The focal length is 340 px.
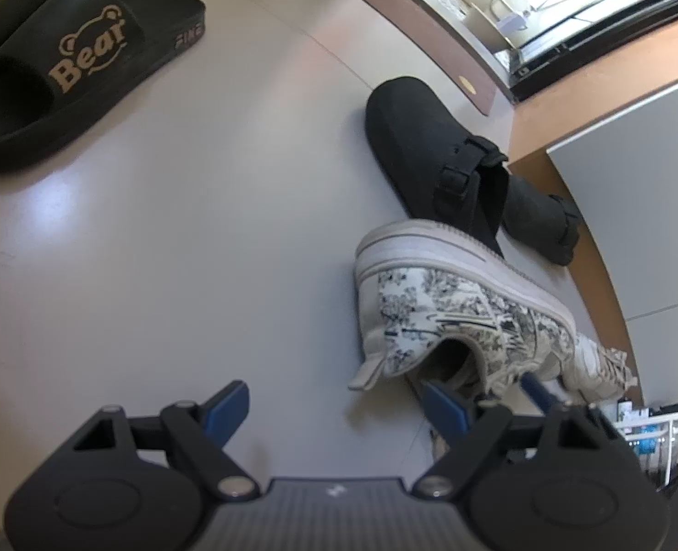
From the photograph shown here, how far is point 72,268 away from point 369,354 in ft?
0.688

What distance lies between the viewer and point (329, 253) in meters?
0.288

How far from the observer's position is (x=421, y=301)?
0.699ft

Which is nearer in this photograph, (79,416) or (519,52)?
(79,416)

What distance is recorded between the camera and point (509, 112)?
2.681ft

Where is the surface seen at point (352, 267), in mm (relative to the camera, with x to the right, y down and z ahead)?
(12, -7, 297)

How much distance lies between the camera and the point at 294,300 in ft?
0.838

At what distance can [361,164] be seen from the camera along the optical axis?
350 millimetres

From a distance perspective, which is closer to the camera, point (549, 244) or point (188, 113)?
point (188, 113)

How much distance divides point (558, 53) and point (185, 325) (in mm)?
1226

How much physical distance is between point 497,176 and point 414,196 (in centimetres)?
11.4

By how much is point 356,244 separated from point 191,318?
0.162 meters

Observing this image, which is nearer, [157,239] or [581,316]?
[157,239]

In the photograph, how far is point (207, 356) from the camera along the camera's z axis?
0.674ft

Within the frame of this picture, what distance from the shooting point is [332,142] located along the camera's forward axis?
33.8 cm

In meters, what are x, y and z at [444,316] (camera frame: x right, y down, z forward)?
(0.068, 0.025, 0.209)

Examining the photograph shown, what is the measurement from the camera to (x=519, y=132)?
27.55 inches
